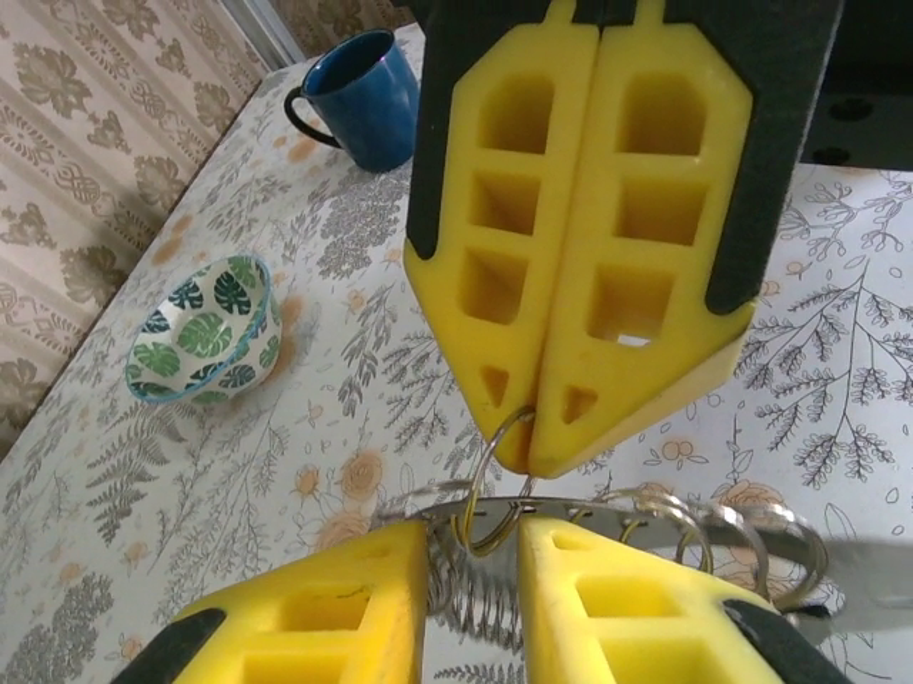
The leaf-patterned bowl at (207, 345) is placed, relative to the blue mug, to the left in this shot.
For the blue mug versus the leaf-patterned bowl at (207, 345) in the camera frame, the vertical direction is up.
